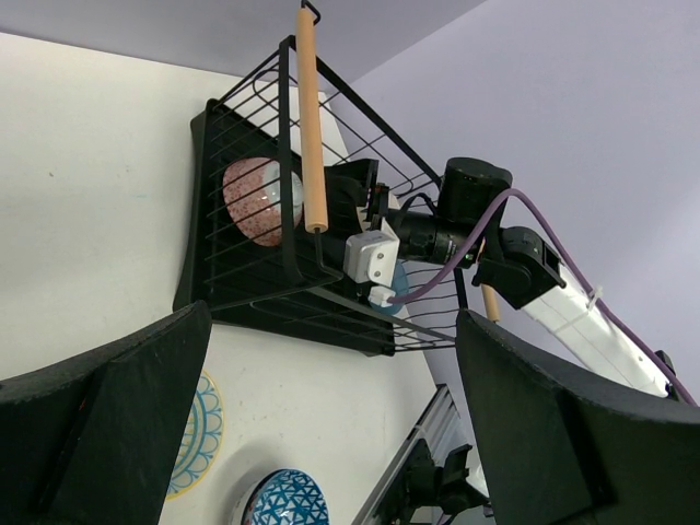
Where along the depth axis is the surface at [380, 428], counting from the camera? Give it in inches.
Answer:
29.2 inches
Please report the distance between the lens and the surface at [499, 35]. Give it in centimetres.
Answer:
77.1 centimetres
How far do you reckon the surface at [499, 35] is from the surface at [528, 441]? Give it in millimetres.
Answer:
854 millimetres
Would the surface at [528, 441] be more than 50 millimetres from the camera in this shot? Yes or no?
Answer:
Yes
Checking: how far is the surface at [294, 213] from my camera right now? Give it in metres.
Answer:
0.428 metres
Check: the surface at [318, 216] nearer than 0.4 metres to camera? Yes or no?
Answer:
Yes
